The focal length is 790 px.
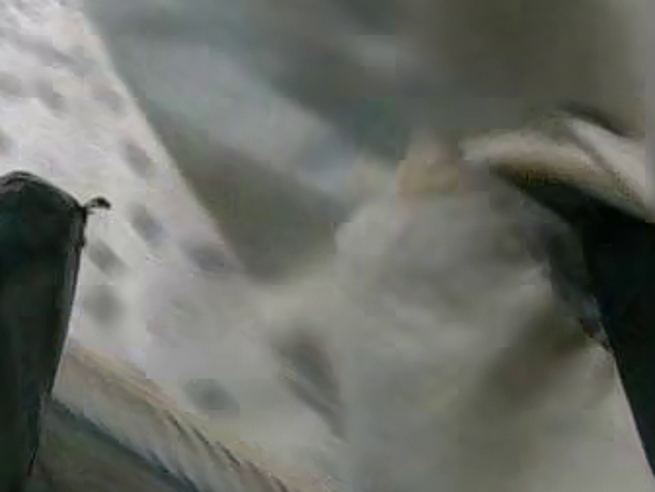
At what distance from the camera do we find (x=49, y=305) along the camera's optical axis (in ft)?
0.288

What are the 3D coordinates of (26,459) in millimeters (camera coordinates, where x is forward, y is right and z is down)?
(85, -32, 23)

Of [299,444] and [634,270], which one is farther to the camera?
[299,444]

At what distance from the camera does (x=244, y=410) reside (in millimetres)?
165

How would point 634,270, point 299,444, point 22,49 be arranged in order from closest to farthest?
1. point 634,270
2. point 299,444
3. point 22,49

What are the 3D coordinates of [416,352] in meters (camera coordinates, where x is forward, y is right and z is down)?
(0.113, 0.012, 0.015)

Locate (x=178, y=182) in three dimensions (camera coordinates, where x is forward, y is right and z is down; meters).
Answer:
(0.185, -0.035, -0.015)

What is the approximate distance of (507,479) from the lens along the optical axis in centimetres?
11.2

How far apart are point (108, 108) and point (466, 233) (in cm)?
12.3

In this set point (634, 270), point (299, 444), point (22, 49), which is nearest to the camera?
point (634, 270)

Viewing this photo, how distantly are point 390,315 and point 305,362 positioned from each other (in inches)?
2.21

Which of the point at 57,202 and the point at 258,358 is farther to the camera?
the point at 258,358

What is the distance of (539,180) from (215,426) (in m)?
0.096

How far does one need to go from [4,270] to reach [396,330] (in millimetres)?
59

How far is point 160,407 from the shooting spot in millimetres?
166

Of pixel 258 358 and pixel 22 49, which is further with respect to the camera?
pixel 22 49

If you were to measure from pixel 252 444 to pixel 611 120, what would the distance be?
4.07 inches

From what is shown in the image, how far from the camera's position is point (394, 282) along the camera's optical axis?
114mm

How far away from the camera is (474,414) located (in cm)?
10.8

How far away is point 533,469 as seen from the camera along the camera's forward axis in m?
0.111

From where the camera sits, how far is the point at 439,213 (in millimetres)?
106

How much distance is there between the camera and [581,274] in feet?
0.332

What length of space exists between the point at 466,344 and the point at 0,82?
15.2 centimetres
